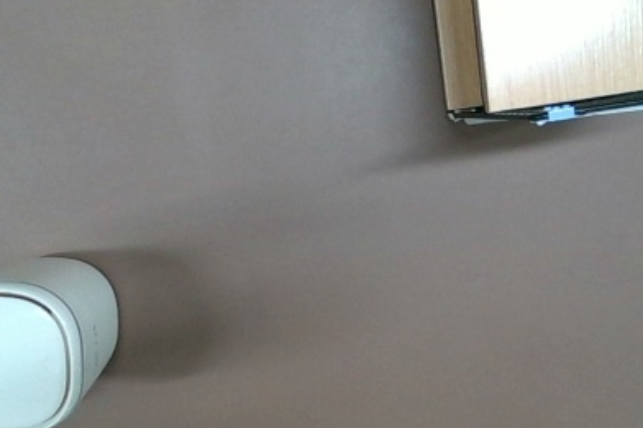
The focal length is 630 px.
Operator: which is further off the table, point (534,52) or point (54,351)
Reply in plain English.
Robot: It's point (534,52).
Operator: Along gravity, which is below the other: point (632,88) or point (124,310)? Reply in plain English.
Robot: It's point (124,310).
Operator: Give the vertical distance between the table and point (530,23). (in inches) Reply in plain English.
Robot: It's 6.2 in up.
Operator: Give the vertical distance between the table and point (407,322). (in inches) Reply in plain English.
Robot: Its height is 0.0 in.
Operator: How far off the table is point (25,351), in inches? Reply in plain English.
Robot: It's 5.4 in up.
